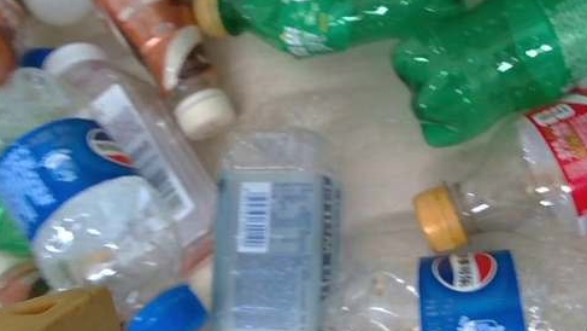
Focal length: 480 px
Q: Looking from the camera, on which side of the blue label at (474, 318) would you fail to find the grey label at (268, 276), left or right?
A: Right
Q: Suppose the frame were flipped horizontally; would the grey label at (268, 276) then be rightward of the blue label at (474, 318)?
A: Yes
